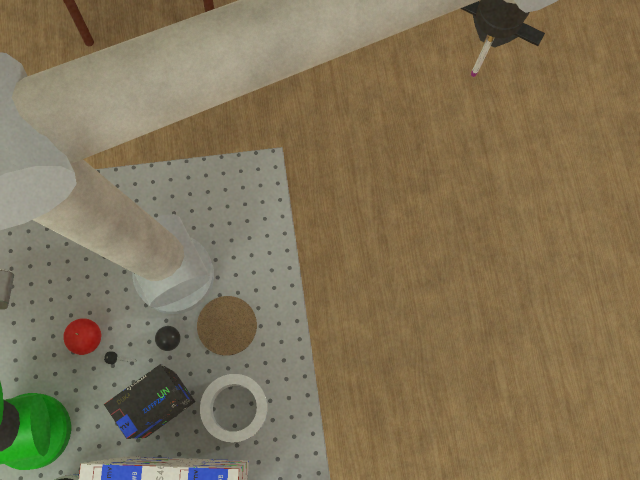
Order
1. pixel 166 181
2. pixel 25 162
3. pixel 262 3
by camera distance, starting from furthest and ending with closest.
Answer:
pixel 166 181
pixel 262 3
pixel 25 162

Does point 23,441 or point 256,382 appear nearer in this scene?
point 23,441

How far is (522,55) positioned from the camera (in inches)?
90.42

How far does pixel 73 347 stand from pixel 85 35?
1.28m

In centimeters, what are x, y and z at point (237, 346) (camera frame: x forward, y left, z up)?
(126.2, 14.3, -18.5)

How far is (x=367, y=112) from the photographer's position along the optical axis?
221.9 cm

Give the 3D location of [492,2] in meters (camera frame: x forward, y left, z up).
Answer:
(0.867, -0.206, 0.283)

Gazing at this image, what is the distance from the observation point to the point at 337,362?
202.1cm

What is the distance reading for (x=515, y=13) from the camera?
869mm

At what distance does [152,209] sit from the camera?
132.1 centimetres

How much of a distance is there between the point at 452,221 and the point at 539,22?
73.7 centimetres

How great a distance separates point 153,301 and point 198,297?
122 millimetres

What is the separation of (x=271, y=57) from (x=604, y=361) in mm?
1719

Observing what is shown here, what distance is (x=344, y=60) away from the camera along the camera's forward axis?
2260mm

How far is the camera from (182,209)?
1.32m

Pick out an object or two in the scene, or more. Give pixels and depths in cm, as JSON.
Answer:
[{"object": "coaster", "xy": [226, 325], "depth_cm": 127.0}]

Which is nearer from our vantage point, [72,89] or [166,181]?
[72,89]

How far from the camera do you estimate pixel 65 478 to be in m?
1.10
